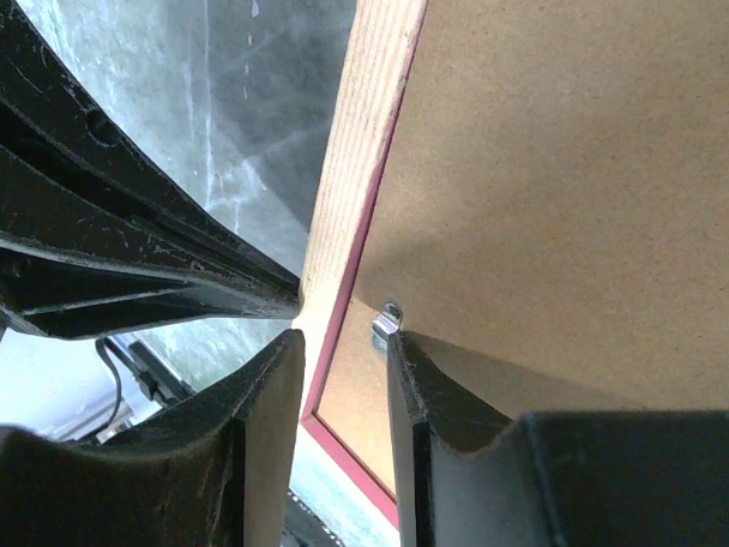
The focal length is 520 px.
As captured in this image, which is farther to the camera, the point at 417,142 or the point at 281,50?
the point at 281,50

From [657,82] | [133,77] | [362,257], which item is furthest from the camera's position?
[133,77]

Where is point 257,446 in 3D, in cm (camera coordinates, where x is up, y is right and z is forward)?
(-2.9, -1.8, 8.7)

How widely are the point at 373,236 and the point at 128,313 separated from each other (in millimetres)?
87

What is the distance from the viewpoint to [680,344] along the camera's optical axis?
9.1cm

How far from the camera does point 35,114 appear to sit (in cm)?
11.3

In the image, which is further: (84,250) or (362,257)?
(362,257)

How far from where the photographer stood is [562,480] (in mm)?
31

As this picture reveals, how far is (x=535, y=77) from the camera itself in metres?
0.089

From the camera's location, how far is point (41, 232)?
11.5 centimetres

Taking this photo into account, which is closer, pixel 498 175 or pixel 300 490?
pixel 498 175

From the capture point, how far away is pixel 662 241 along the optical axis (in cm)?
8.5

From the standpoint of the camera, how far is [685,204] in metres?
0.080

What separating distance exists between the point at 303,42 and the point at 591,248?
0.096 m

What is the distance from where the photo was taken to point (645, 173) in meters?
0.082

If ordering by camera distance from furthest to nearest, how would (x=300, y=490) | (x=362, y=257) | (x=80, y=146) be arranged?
1. (x=300, y=490)
2. (x=362, y=257)
3. (x=80, y=146)

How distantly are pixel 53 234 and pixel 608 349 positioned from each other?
122 millimetres

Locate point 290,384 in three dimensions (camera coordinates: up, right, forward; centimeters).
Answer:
(-2.6, -1.8, 12.4)

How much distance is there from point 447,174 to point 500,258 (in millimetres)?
21

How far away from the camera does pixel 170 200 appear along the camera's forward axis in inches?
5.58

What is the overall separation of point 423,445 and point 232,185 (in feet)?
0.540

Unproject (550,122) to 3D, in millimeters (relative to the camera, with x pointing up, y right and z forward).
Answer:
(26, 32, 90)

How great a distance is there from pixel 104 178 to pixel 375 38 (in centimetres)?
7.4
